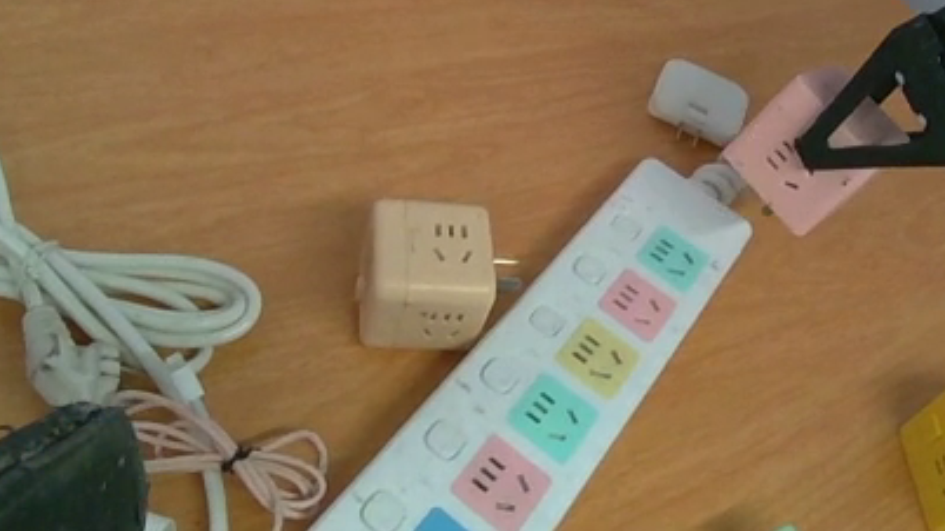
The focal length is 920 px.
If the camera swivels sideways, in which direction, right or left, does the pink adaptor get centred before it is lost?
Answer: right
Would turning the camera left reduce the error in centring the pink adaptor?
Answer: no
